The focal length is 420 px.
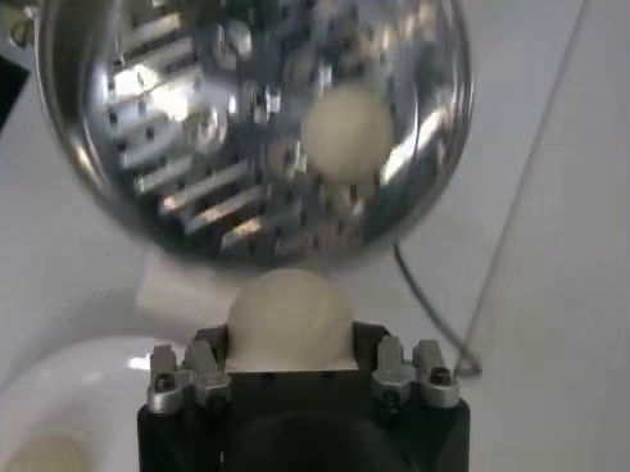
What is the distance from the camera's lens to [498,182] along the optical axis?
572 millimetres

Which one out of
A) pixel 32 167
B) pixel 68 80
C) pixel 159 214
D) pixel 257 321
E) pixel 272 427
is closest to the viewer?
pixel 272 427

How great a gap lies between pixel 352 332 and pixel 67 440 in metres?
0.374

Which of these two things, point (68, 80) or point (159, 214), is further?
point (159, 214)

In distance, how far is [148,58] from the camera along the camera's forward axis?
0.336 m

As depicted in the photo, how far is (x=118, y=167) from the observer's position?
322 millimetres

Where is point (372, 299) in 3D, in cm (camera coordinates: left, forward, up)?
(-6.9, 51.9, -7.7)

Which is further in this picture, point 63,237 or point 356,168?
point 63,237

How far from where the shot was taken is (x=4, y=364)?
0.419 m

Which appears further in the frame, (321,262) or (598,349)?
(598,349)

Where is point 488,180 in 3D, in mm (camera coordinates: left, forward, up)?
(-223, 568, 72)

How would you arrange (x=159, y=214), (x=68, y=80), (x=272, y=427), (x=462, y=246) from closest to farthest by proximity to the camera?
(x=272, y=427) < (x=68, y=80) < (x=159, y=214) < (x=462, y=246)

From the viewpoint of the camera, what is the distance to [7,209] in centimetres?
43.3

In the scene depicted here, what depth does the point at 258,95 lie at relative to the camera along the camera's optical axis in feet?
1.154

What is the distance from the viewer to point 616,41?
636 mm

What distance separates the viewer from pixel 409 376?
0.538 feet

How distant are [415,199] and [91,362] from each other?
0.361 meters

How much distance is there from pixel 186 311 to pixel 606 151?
61.3 cm

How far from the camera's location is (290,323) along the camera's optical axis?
22.5cm

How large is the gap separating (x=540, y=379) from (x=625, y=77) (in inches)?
17.27

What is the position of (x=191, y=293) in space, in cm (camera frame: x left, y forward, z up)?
(8.4, 28.2, -3.9)

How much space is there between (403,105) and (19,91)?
903 mm

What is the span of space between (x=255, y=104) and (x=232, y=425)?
274mm
